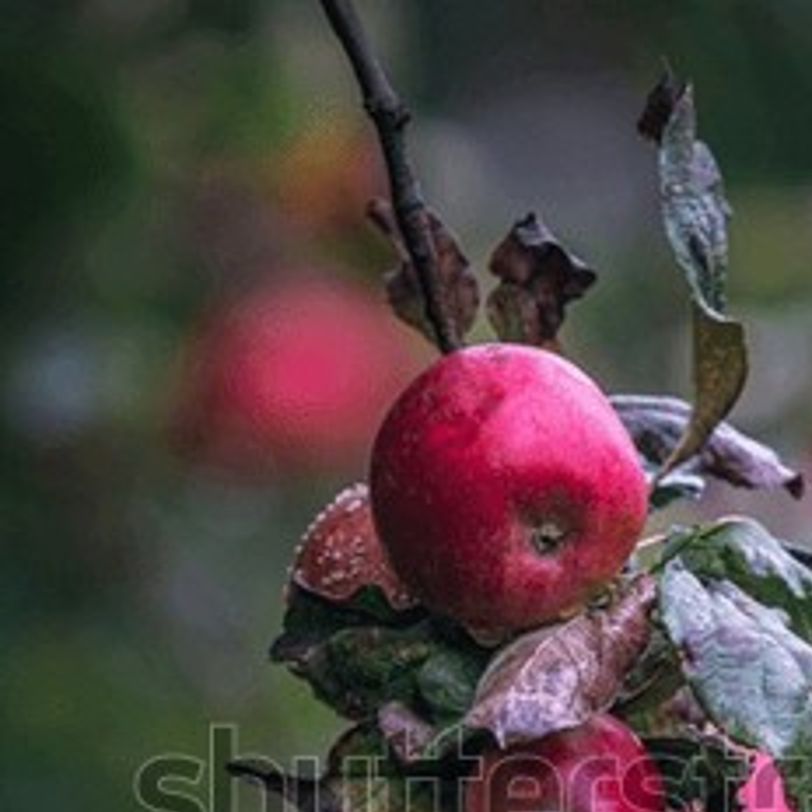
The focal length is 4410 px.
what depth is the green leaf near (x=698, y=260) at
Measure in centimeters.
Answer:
99.2 cm
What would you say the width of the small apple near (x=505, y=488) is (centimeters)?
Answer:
6.3 cm
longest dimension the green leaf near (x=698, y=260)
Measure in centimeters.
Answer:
8.3 cm
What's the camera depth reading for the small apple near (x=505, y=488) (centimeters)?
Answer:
97.6 cm
